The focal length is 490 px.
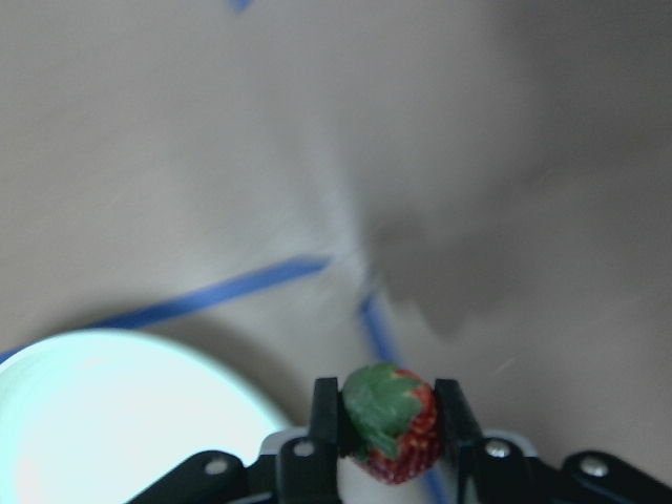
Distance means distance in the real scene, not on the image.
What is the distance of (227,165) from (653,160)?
180mm

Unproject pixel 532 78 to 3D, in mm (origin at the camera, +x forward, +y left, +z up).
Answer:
(198, -79, 71)

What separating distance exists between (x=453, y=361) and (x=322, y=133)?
4.64 inches

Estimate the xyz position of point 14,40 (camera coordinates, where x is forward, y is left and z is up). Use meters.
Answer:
(0.227, 0.152, 0.100)

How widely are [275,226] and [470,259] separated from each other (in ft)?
0.29

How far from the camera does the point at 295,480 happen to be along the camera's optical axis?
10.0 centimetres

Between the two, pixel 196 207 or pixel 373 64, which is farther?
pixel 196 207

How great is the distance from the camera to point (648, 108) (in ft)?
0.63

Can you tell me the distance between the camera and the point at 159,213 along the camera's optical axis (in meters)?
0.23

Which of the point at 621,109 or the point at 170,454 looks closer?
the point at 621,109

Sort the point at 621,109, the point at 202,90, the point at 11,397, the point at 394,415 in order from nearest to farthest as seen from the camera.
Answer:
the point at 394,415 < the point at 621,109 < the point at 202,90 < the point at 11,397

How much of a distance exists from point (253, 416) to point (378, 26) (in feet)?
0.61

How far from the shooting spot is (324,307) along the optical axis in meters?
0.23

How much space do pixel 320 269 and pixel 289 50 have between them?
0.10 meters

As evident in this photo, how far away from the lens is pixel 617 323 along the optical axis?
0.21m

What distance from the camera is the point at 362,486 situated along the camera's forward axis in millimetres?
229

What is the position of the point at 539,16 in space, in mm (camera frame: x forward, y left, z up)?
(195, -80, 95)

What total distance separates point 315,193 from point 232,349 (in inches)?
3.34

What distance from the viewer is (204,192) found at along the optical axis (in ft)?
0.74

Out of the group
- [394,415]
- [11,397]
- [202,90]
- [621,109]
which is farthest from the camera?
[11,397]

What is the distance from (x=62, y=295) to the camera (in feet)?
0.80

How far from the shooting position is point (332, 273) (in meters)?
0.22

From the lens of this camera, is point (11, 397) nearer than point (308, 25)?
No
